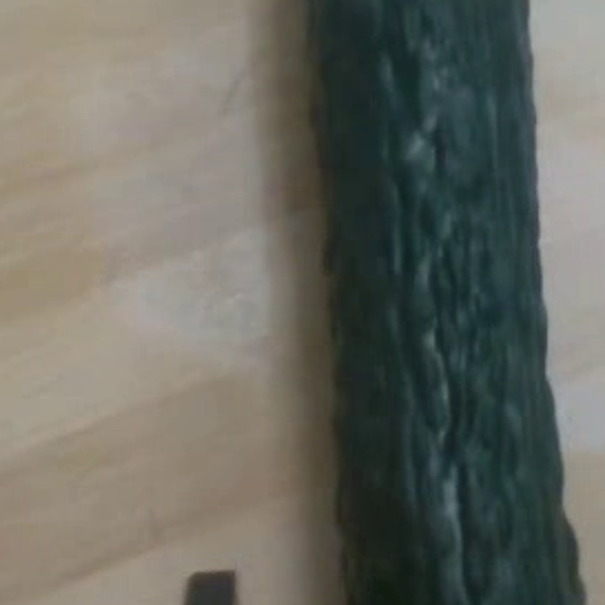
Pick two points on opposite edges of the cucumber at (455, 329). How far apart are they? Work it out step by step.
Actual size ~ 3.2 cm
Edge pixels: (335, 342), (544, 320)
Size in pixels = sqrt((544 - 335)**2 + (342 - 320)**2) = 210 px
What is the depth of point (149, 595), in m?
0.213
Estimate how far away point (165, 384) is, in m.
0.223
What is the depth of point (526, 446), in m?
0.193
